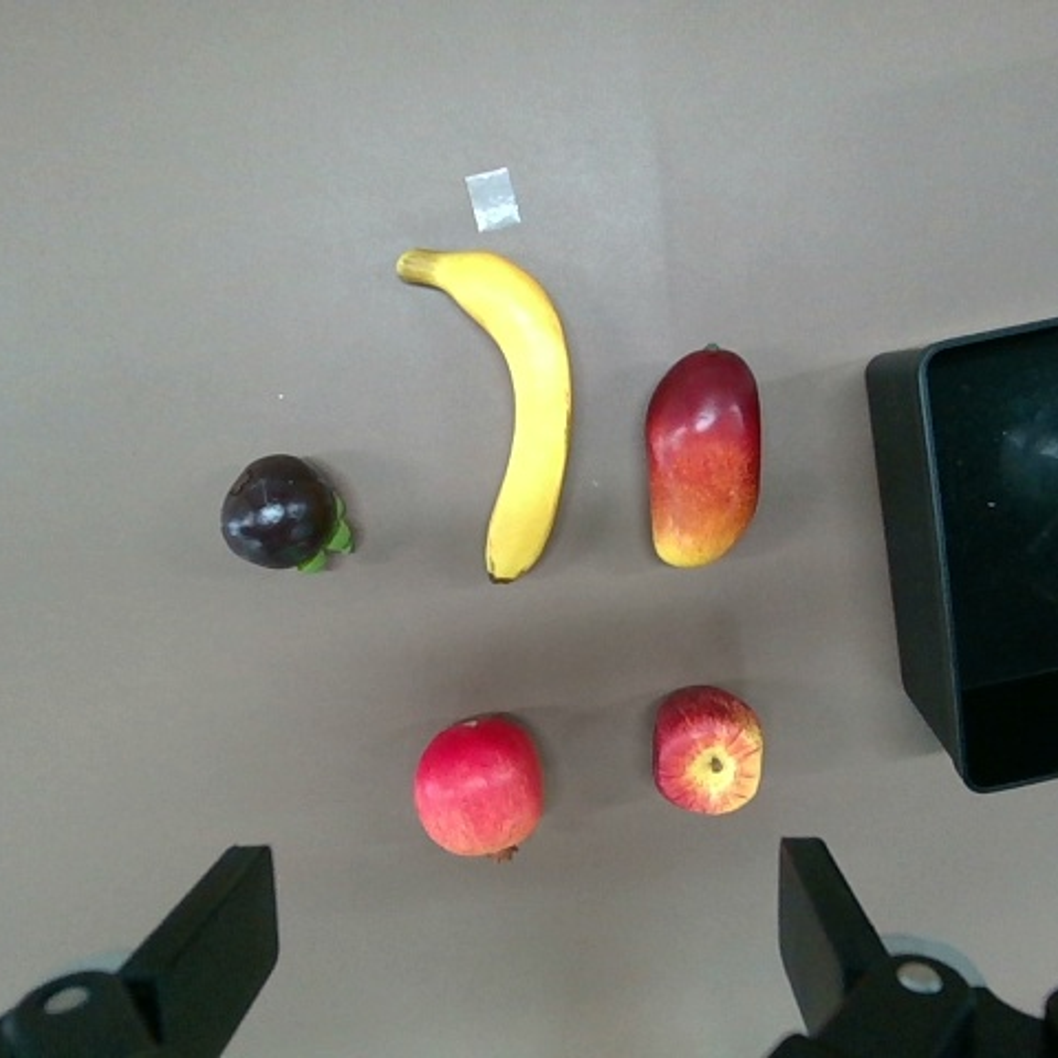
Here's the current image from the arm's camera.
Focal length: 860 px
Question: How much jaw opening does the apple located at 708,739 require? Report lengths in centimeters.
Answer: roughly 6.1 cm

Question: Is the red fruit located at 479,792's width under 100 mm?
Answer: yes

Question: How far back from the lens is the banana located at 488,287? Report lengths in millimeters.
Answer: roughly 450 mm

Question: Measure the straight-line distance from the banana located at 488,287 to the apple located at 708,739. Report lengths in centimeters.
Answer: roughly 27.6 cm

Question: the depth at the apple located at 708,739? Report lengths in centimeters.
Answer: roughly 48.2 cm

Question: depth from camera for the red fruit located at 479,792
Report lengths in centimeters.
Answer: roughly 47.7 cm

